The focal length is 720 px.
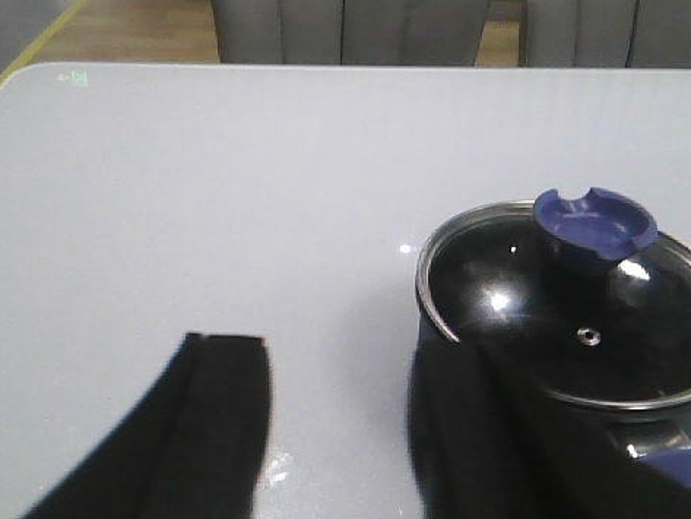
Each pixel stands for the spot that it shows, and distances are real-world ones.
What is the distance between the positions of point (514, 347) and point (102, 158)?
1.537 feet

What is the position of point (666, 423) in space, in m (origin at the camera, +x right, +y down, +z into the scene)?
(0.148, 0.075, 0.340)

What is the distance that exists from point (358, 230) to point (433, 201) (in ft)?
0.27

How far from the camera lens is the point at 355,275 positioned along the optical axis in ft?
1.80

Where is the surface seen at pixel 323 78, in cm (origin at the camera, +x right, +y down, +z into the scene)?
(-2.6, -21.5, 84.5)

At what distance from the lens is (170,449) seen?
0.291 feet

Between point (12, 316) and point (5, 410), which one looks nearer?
point (5, 410)

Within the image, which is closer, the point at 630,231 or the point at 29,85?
the point at 630,231

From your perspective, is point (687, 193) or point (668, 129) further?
point (668, 129)

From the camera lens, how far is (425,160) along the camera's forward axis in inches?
27.21

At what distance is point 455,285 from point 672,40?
40.93 inches

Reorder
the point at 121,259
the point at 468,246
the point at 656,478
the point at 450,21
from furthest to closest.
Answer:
the point at 450,21 → the point at 121,259 → the point at 468,246 → the point at 656,478

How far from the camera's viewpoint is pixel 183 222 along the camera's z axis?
59.7 centimetres

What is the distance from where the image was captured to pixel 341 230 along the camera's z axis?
1.952 feet

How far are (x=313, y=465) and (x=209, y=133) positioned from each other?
1.354ft

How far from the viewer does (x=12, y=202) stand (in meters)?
0.61

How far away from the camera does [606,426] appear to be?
337 mm

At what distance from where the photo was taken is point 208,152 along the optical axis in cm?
69.3

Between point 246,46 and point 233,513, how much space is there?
3.666 feet

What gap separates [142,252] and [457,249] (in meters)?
0.27

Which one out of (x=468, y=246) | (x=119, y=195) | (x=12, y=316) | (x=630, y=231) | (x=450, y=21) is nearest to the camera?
(x=630, y=231)

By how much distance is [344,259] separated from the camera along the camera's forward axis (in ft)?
1.85

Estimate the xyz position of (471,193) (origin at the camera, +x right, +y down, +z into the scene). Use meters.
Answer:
(0.113, -0.059, 0.645)
